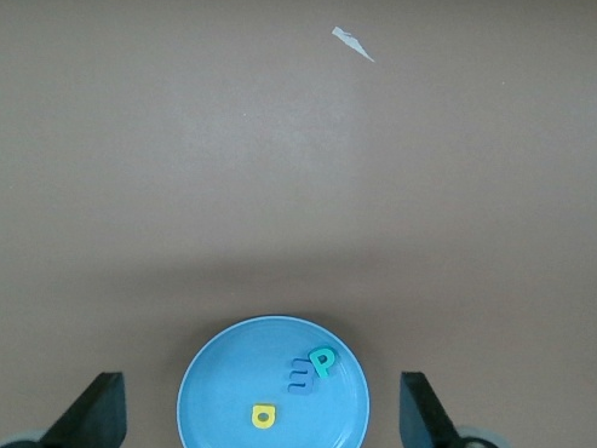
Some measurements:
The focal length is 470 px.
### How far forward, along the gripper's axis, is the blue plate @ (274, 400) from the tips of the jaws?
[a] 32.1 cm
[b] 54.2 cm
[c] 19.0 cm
a

